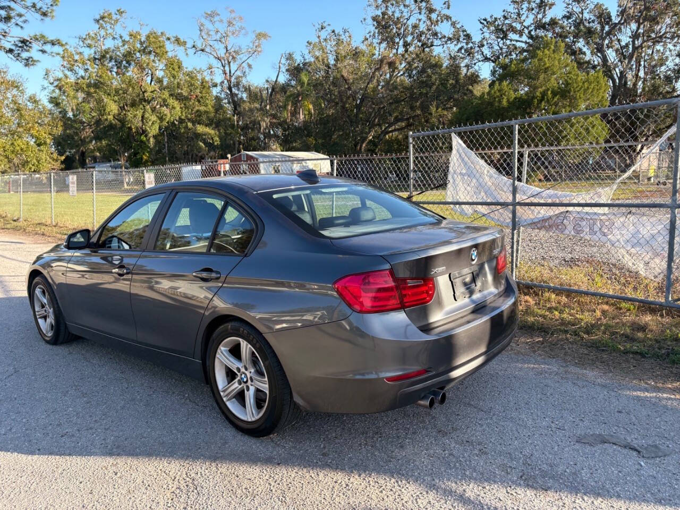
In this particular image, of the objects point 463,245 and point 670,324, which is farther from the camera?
point 670,324

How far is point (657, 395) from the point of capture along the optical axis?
12.0 feet

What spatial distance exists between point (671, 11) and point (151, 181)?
42.6m

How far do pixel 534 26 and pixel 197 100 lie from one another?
107 ft

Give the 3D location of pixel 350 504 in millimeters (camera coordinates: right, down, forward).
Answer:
(52, 1259, 2584)

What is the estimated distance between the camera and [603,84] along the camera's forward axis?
1417 inches

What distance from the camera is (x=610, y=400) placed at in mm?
3586

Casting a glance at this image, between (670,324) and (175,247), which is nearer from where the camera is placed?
(175,247)

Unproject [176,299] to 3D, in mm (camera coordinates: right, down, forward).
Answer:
(-1128, 309, 3531)

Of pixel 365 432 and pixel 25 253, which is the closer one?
pixel 365 432

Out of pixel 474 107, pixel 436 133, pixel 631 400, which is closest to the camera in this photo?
pixel 631 400

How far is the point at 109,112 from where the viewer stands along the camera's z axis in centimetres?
4725

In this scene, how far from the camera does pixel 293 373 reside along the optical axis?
9.57ft

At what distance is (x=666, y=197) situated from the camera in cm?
874

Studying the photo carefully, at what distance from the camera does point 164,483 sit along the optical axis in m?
2.84

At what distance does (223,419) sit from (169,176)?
1253cm

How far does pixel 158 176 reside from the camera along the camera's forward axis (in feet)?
50.6

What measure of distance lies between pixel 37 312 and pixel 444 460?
444cm

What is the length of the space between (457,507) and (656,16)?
155 ft

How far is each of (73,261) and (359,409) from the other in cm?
320

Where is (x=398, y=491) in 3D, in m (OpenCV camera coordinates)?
(0.31, 1.23, 2.67)

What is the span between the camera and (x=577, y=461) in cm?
285

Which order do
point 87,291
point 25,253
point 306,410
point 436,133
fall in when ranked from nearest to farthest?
point 306,410 < point 87,291 < point 436,133 < point 25,253
